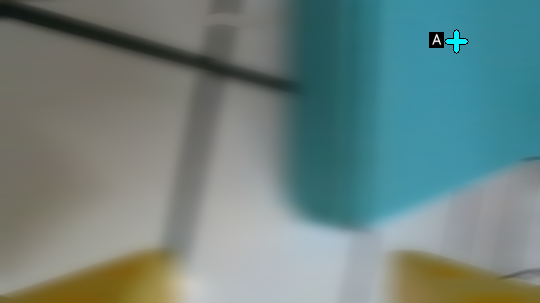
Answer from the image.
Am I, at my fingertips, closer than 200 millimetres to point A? Yes.
